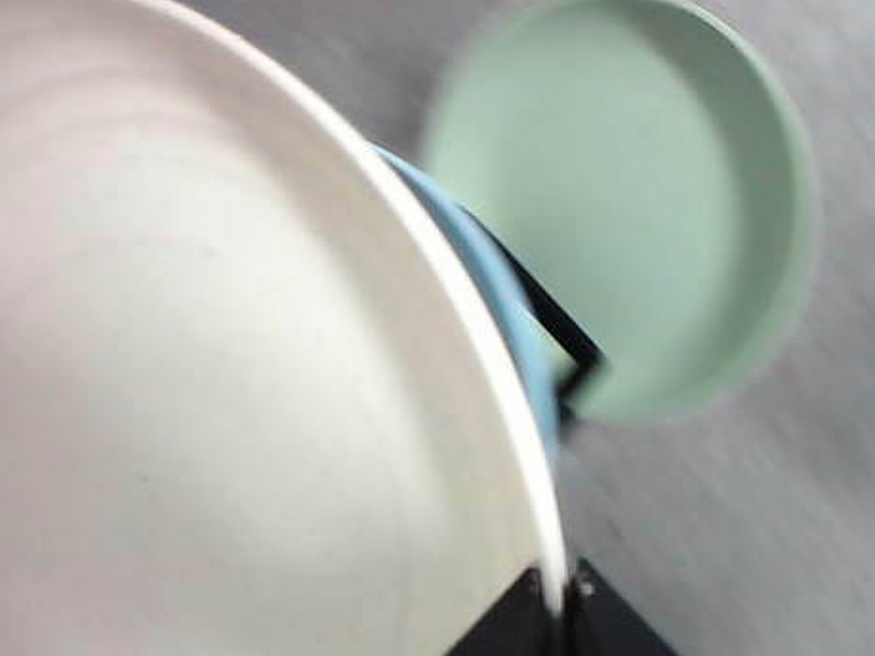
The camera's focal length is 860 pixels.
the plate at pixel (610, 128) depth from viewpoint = 39.9 cm
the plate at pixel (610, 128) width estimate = 14.9 cm
